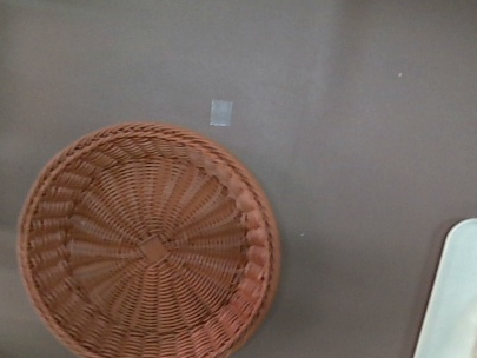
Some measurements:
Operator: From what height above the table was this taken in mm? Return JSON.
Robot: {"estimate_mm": 555}
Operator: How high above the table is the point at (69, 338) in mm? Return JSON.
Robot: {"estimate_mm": 52}
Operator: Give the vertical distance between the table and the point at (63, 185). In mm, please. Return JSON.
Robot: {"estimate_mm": 44}
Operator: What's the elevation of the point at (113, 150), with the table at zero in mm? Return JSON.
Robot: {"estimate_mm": 39}
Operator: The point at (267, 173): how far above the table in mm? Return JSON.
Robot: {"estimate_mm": 0}
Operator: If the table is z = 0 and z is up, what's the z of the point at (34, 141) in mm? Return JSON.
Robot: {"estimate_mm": 0}
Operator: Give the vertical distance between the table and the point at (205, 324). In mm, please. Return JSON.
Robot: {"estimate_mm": 21}
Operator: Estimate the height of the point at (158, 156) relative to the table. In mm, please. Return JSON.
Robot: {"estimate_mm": 16}
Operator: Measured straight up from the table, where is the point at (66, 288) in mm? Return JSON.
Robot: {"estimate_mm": 22}
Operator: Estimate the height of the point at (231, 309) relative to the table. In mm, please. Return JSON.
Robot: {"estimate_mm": 31}
